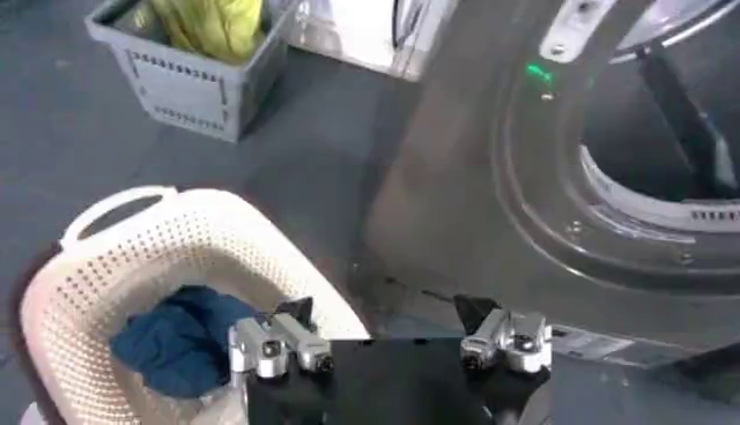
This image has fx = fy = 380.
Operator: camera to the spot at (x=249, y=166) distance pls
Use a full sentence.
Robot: Along the camera's viewing axis, the spot at (x=249, y=166) is 87.1 cm out.
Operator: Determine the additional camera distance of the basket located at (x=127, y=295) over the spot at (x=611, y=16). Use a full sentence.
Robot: The difference in camera distance, the basket located at (x=127, y=295) minus the spot at (x=611, y=16), is 26.8 cm.
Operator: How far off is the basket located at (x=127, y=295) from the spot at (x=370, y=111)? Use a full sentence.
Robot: The segment joining the spot at (x=370, y=111) and the basket located at (x=127, y=295) has a length of 75.9 cm.
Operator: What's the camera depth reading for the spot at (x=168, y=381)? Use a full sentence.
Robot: The depth of the spot at (x=168, y=381) is 49.8 cm.
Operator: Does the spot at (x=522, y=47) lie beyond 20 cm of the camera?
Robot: yes
